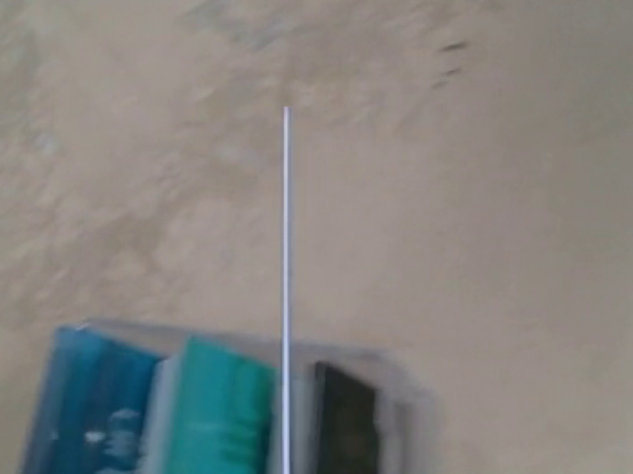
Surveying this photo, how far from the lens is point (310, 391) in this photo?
0.22 m

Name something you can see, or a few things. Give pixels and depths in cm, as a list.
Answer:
- blue card (78, 467): 19.7 cm
- teal card (217, 458): 20.8 cm

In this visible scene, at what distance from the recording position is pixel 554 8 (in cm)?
36.5

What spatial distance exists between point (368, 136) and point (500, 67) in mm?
73

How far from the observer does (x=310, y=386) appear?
218mm

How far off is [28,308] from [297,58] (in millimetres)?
180

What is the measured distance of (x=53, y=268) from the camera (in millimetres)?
313

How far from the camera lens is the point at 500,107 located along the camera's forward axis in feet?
1.10

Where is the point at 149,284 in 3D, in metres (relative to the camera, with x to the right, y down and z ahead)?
(-0.073, 0.021, 0.304)

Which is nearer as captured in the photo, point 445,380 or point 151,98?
point 445,380

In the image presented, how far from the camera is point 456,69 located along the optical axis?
35.0 centimetres

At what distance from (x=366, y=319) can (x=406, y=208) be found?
0.06 metres

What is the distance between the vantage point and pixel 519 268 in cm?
29.2

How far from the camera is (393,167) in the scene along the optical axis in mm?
324

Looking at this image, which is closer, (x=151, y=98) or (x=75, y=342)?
(x=75, y=342)

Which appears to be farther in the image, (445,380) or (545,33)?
(545,33)

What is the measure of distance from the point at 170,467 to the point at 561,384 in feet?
0.49

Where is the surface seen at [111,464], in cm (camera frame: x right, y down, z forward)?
(-6.1, 6.7, 20.2)
